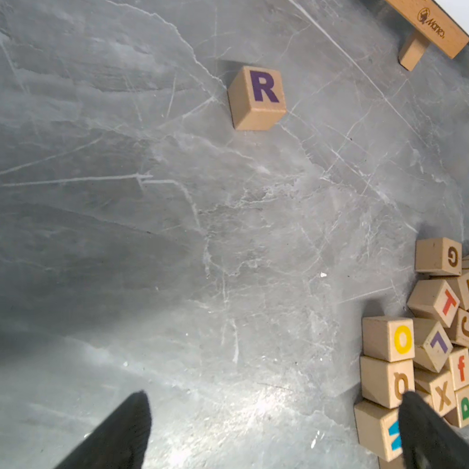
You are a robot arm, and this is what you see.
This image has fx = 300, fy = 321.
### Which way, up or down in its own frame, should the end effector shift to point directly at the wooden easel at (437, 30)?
up

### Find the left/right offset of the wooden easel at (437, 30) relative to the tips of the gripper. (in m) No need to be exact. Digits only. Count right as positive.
0.15

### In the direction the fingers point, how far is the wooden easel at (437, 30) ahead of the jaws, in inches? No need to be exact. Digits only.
11

